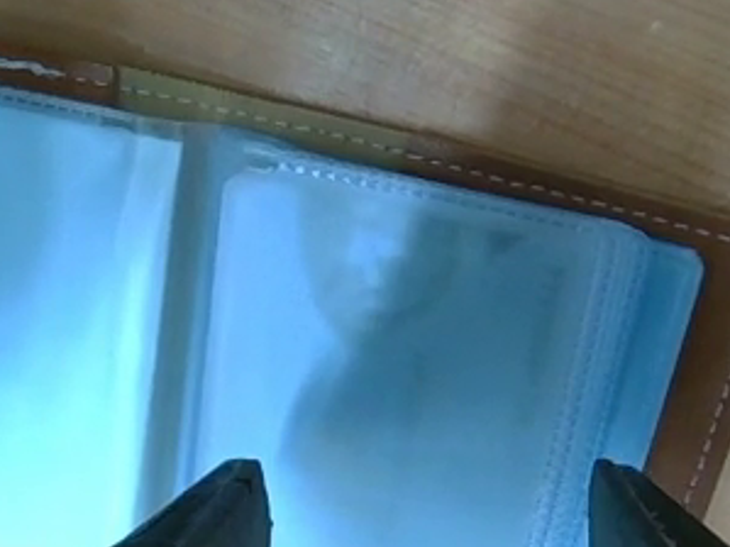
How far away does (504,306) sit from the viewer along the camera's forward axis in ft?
0.485

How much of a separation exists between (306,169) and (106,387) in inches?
1.94

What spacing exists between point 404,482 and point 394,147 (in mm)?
51

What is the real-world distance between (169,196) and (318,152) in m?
0.023

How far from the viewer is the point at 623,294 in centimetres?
14.5

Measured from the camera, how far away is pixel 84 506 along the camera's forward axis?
0.576 ft

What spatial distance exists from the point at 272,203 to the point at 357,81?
22 mm

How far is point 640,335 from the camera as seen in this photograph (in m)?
0.148

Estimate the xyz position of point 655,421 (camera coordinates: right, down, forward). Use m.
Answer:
(0.044, 0.022, 0.154)

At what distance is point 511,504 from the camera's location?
0.156 metres

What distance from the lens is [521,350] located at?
14.9 centimetres

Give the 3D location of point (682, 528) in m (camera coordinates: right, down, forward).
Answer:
(0.034, 0.028, 0.110)

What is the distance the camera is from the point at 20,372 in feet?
0.560

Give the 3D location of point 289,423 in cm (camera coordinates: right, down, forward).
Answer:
(-1.1, 2.3, 16.1)

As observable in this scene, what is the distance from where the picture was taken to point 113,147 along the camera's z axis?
157 millimetres

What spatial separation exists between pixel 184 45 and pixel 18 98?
26mm

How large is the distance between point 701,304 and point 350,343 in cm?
5.2

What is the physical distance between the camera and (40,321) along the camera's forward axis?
16.7cm
